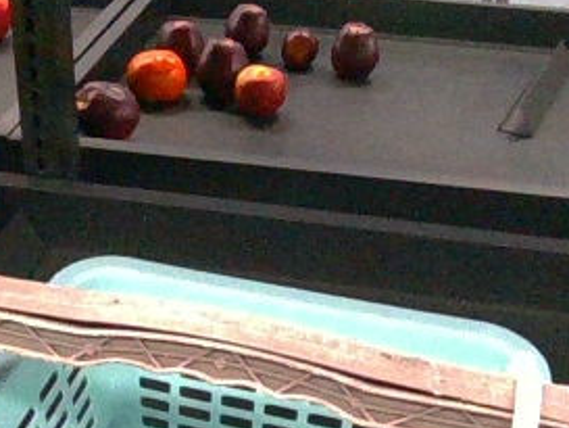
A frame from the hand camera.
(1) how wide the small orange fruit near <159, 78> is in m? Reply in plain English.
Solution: For the small orange fruit near <159, 78>, the width is 0.09 m.
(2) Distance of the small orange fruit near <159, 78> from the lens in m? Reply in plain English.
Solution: Judging by eye, the small orange fruit near <159, 78> is 1.23 m from the camera.
